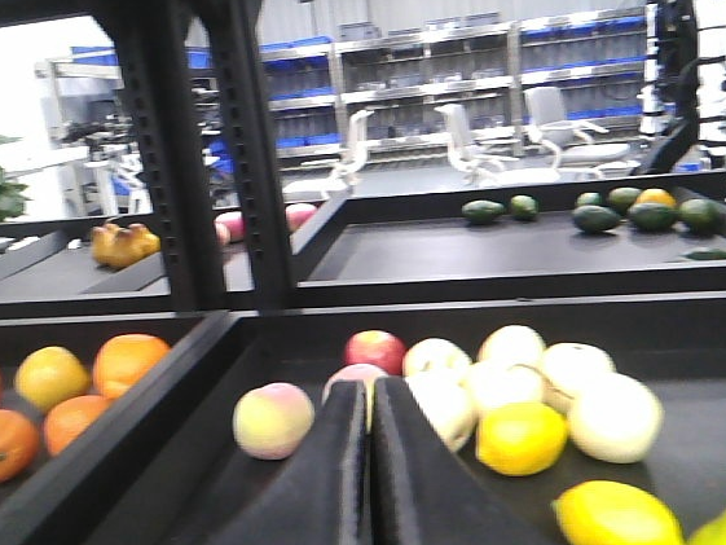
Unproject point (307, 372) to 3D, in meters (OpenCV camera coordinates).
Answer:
(-0.074, 0.133, 0.851)

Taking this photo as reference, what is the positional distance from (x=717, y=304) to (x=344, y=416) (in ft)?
2.646

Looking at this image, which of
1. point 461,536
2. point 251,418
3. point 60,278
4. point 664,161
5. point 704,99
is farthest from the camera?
point 664,161

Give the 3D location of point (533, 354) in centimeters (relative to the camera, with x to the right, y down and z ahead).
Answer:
(18.9, 9.1, 71.2)

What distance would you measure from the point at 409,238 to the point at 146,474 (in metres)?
0.941

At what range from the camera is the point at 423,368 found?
695 millimetres

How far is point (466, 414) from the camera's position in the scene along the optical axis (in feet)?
2.038

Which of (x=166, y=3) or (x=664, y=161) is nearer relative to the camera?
(x=166, y=3)

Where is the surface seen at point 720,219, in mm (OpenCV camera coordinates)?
(695, -104, 1252)

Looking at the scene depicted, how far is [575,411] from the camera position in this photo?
0.599 metres

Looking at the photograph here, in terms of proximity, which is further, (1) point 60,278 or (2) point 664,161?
(2) point 664,161

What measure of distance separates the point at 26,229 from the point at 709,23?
2.227 m

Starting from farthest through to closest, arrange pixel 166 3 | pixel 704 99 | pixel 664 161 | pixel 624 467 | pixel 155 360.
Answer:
pixel 664 161, pixel 704 99, pixel 166 3, pixel 155 360, pixel 624 467

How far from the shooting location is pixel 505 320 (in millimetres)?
820

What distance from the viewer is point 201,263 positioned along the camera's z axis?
95.1cm

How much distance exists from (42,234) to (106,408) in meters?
1.356

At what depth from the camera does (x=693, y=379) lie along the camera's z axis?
73.0 centimetres

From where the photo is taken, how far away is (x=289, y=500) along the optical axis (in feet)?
0.253

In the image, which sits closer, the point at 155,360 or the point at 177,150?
the point at 155,360

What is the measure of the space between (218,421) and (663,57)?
225.1 centimetres

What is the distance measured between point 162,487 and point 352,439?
1.842 feet

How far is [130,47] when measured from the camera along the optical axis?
84.1 centimetres

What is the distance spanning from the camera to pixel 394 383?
0.366 ft
